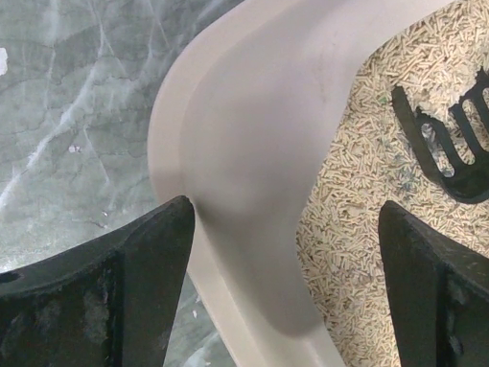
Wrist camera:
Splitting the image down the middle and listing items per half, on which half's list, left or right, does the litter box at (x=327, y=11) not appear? Left.
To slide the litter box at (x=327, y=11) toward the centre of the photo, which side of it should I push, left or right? Right.
